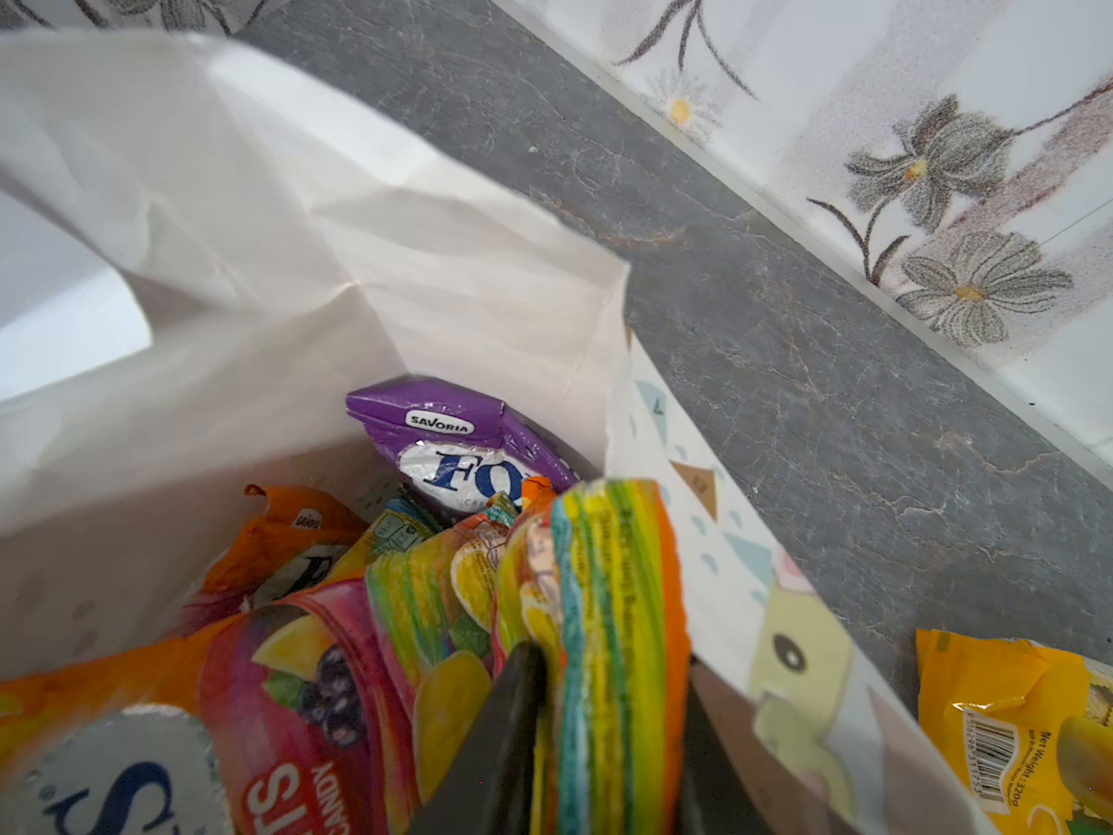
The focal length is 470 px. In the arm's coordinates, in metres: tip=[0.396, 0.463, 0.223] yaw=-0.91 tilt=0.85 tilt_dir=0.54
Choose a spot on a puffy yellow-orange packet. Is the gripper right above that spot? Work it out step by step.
Puffy yellow-orange packet: at (1070, 743)
Where the gripper would land: (584, 670)
Offset right in the image ≈ 0.283 m
Offset up in the image ≈ -0.057 m
Image right, in the arm's axes = (cos(yaw), sin(yaw)) = (cos(-0.91), sin(-0.91)) = (0.614, -0.790)
Image up, in the arm's axes = (-sin(yaw), cos(yaw)) = (0.790, 0.614)
Move = offset right · image right + offset up · image up = 0.283 · (0.614, -0.790) + (-0.057) · (0.790, 0.614) = (0.129, -0.259) m
New position = tip + move = (0.396, 0.463) + (0.129, -0.259) = (0.525, 0.204) m
Length of the move = √(0.129² + (-0.259)²) = 0.289 m
Lined up (within 0.02 m)? 0.289 ≥ 0.02, so no
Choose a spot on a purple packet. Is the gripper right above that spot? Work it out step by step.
Purple packet: at (458, 444)
Where the gripper would land: (584, 670)
Offset right in the image ≈ -0.037 m
Offset up in the image ≈ 0.063 m
Image right, in the arm's axes = (cos(yaw), sin(yaw)) = (cos(-0.91), sin(-0.91)) = (0.614, -0.790)
Image up, in the arm's axes = (-sin(yaw), cos(yaw)) = (0.790, 0.614)
Move = offset right · image right + offset up · image up = -0.037 · (0.614, -0.790) + 0.063 · (0.790, 0.614) = (0.027, 0.068) m
New position = tip + move = (0.396, 0.463) + (0.027, 0.068) = (0.423, 0.531) m
Length of the move = √(0.027² + 0.068²) = 0.073 m
Lined up (within 0.02 m)? 0.073 ≥ 0.02, so no
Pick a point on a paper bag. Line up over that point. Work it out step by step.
Paper bag: at (329, 262)
Where the gripper would land: (584, 670)
Offset right in the image ≈ -0.056 m
Offset up in the image ≈ 0.074 m
Image right, in the arm's axes = (cos(yaw), sin(yaw)) = (cos(-0.91), sin(-0.91)) = (0.614, -0.790)
Image up, in the arm's axes = (-sin(yaw), cos(yaw)) = (0.790, 0.614)
Move = offset right · image right + offset up · image up = -0.056 · (0.614, -0.790) + 0.074 · (0.790, 0.614) = (0.024, 0.090) m
New position = tip + move = (0.396, 0.463) + (0.024, 0.090) = (0.420, 0.553) m
Length of the move = √(0.024² + 0.090²) = 0.093 m
Already lined up (within 0.02 m)? 0.093 ≥ 0.02, so no
